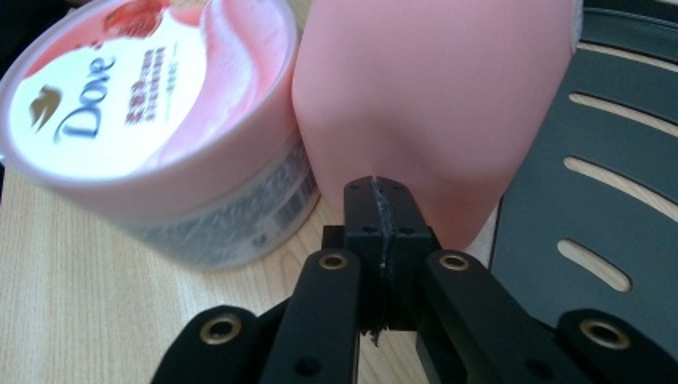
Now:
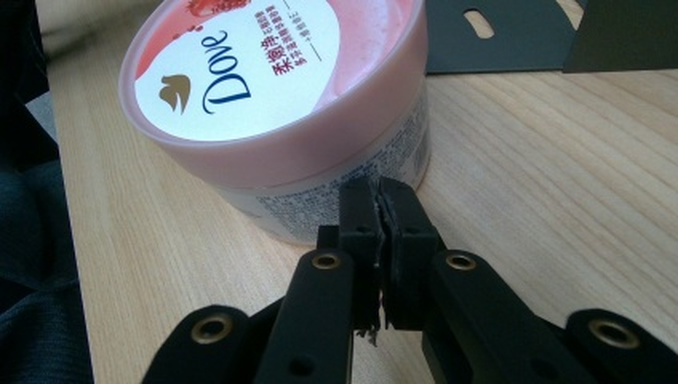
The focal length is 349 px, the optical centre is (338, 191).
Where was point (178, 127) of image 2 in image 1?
moved
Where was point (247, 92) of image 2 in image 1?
moved
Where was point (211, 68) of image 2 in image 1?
moved
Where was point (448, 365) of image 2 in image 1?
on the gripper
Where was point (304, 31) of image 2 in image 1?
moved
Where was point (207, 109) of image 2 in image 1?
moved
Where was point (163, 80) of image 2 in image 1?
moved
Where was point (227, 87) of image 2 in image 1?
moved
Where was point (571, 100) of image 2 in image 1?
out of view
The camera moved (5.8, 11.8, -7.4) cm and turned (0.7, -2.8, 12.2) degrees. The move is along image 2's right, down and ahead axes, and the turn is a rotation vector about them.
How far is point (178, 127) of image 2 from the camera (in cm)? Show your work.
Match in image 1: it moved, so can't triangulate
Estimated depth ≈ 9.1 cm
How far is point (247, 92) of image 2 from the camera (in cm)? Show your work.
Match in image 1: it moved, so can't triangulate
Estimated depth ≈ 9.0 cm
